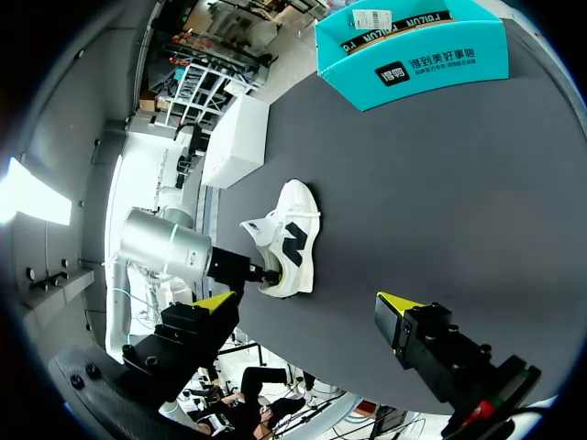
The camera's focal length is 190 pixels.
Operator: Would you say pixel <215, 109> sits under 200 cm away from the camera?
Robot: No
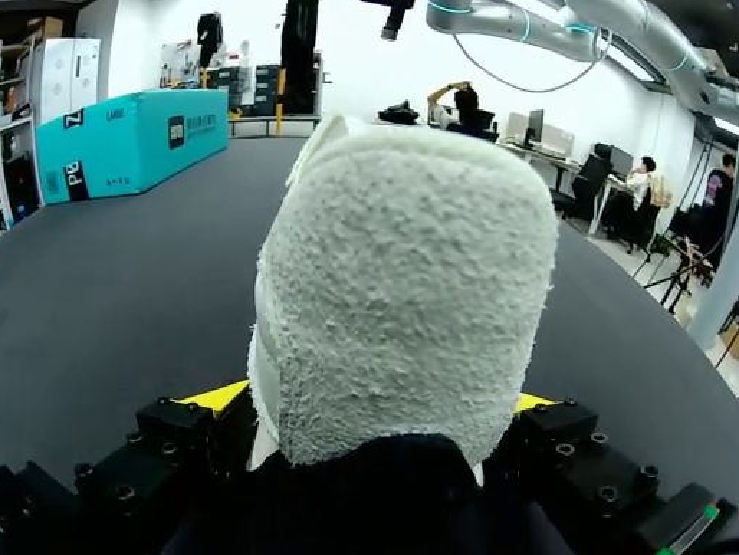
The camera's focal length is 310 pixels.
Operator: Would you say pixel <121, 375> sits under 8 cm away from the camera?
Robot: No
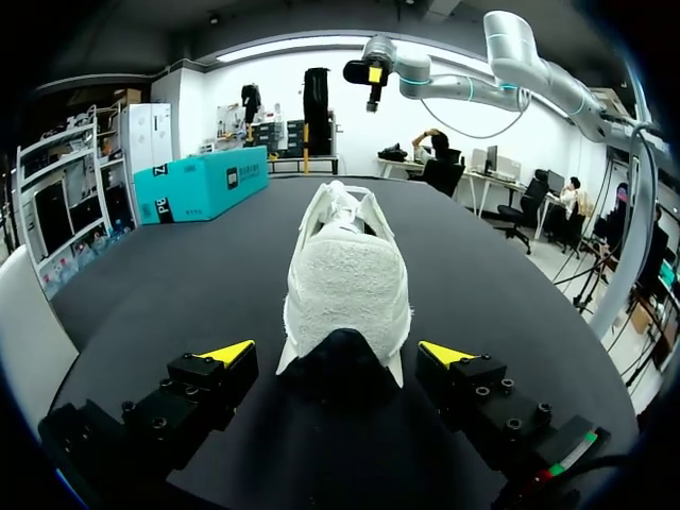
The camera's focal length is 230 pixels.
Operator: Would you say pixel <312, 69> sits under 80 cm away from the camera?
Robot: No
